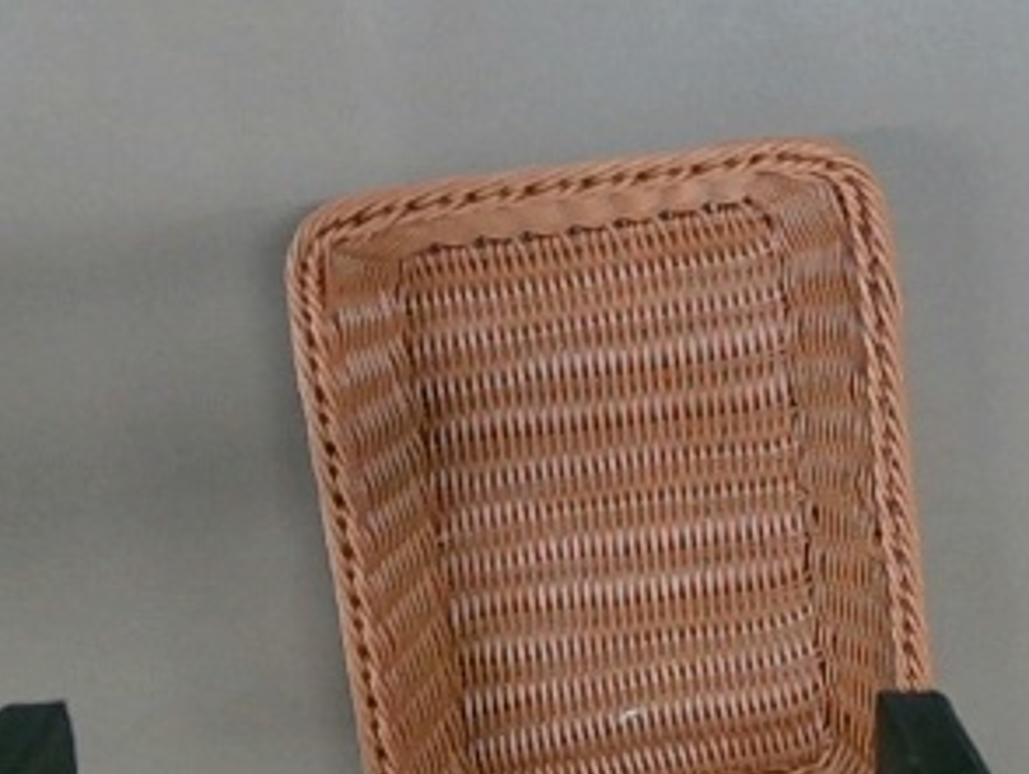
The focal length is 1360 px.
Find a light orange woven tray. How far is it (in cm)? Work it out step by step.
Location: (603, 387)
Opposite edges: (338, 584), (914, 512)
Apparent size = √((914 - 338)² + (584 - 512)²) = 580 px
Physical size ≈ 24.3 cm
Depth = focal length × physical size / apparent size = 1360 × 24.3 / 580 = 57.0 cm
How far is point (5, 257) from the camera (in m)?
0.612
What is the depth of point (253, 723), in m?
0.638
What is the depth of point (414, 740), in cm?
60.1
